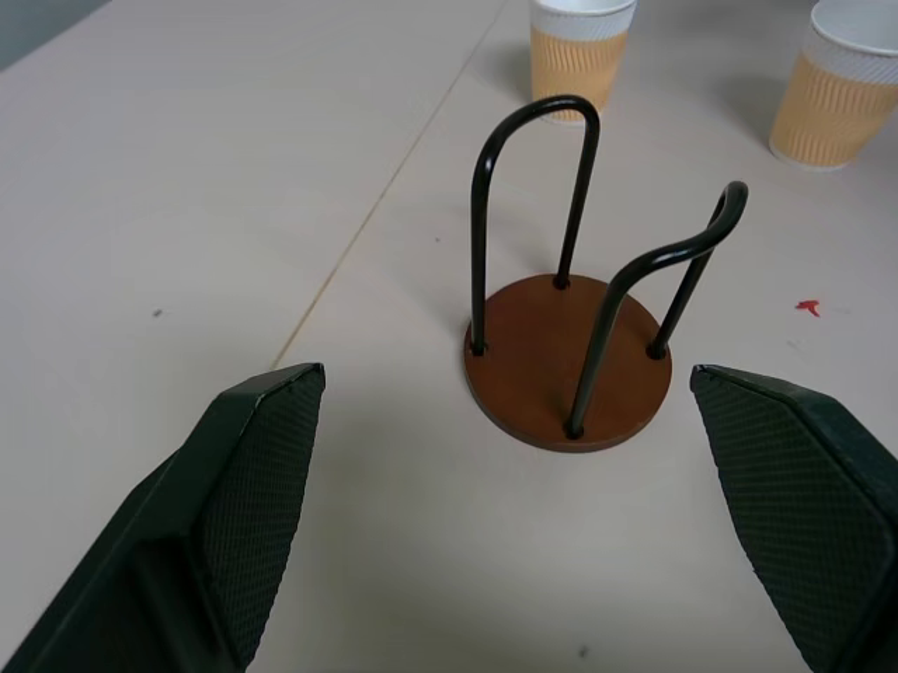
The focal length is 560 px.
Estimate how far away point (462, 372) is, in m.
0.293
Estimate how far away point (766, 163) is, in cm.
37.4
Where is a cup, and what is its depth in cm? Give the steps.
Pixel: (578, 35)
Opposite edges: (532, 55), (622, 55)
Apparent span = 622 - 532 = 90 px
True span ≈ 6.0 cm
Depth = focal length × true span / apparent span = 560 × 6.0 / 90 = 37.3 cm
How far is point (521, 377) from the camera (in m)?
0.274
